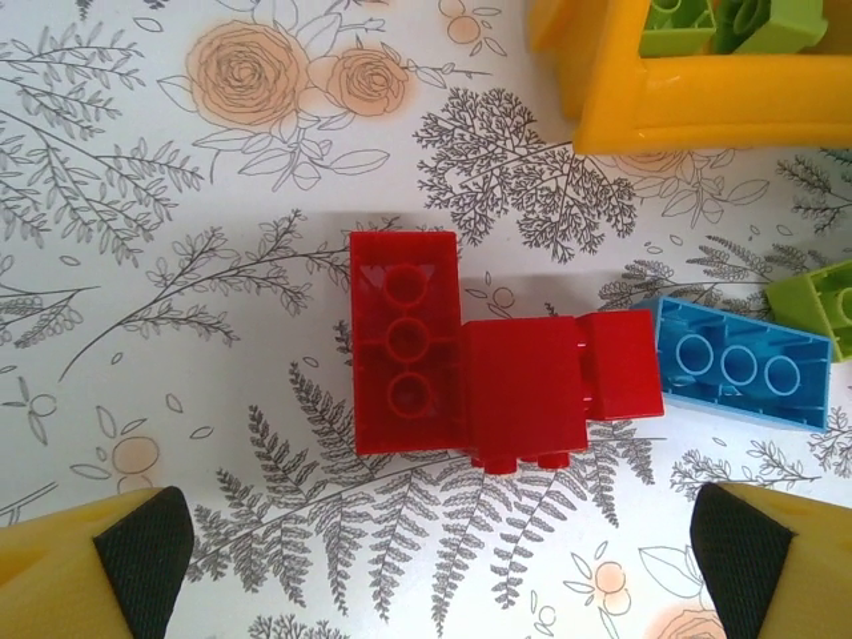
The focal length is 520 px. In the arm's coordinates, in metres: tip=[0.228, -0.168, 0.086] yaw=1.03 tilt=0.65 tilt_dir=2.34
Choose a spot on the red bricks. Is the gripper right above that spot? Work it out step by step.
Red bricks: pixel (466, 361)
Going straight down, the gripper lands at: (394, 468)
Offset right in the image ≈ 0.016 m
Offset up in the image ≈ 0.032 m
Image right, in the arm's axes = (cos(yaw), sin(yaw)) = (cos(1.03), sin(1.03)) = (0.515, 0.857)
Image up, in the arm's axes = (-sin(yaw), cos(yaw)) = (-0.857, 0.515)
Move = offset right × image right + offset up × image up = 0.016 × (0.515, 0.857) + 0.032 × (-0.857, 0.515) = (-0.019, 0.030) m
New position = tip + move = (0.228, -0.168) + (-0.019, 0.030) = (0.209, -0.138) m
Length of the move = √((-0.019)² + 0.030²) = 0.036 m
Lined up (within 0.02 m)? 0.036 ≥ 0.02, so no
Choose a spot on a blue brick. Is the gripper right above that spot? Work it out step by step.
Blue brick: pixel (744, 364)
Going straight down, the gripper lands at: (394, 468)
Offset right in the image ≈ 0.112 m
Offset up in the image ≈ 0.031 m
Image right, in the arm's axes = (cos(yaw), sin(yaw)) = (cos(1.03), sin(1.03)) = (0.515, 0.857)
Image up, in the arm's axes = (-sin(yaw), cos(yaw)) = (-0.857, 0.515)
Move = offset right × image right + offset up × image up = 0.112 × (0.515, 0.857) + 0.031 × (-0.857, 0.515) = (0.031, 0.112) m
New position = tip + move = (0.228, -0.168) + (0.031, 0.112) = (0.259, -0.056) m
Length of the move = √(0.031² + 0.112²) = 0.116 m
Lined up (within 0.02 m)? 0.116 ≥ 0.02, so no
